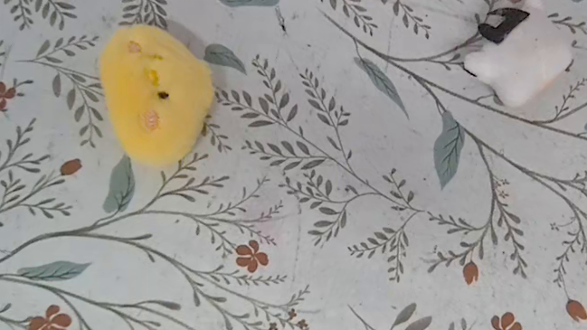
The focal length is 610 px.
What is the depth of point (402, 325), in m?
0.286
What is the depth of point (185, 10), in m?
0.309
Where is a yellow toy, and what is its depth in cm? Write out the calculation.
Location: (155, 76)
Endpoints: (145, 26), (173, 163)
Size in pixels = sqrt((173 - 145)**2 + (163 - 26)**2) = 140 px
Physical size ~ 6.1 cm
Distance = focal length * physical size / size in pixels = 610 * 6.1 / 140 = 26.6 cm
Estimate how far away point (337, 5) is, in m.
0.324
